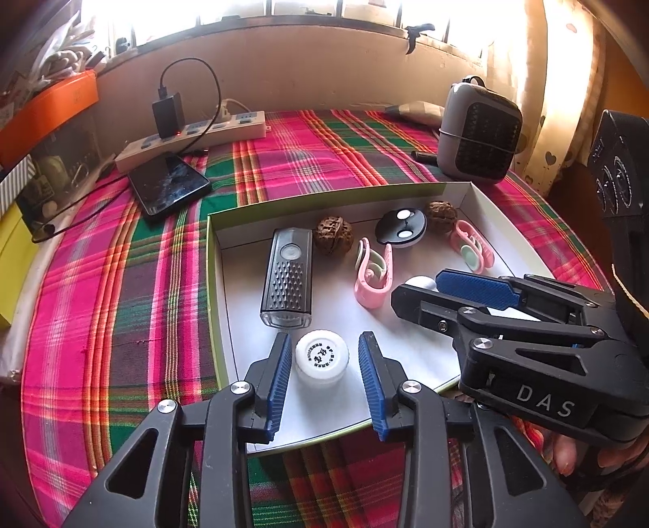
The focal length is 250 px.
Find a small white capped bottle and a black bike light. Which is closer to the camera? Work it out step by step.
Small white capped bottle: pixel (322, 359), depth ≈ 11.7 cm
Black bike light: pixel (288, 276), depth ≈ 14.1 cm
Depths: 11.7 < 14.1
Closer to the camera: small white capped bottle
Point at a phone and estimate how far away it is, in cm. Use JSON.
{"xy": [170, 185], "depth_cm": 22.7}
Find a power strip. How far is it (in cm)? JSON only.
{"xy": [191, 133], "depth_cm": 29.0}
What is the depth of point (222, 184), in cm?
23.8
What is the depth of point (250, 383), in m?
0.080
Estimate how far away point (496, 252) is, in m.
0.201
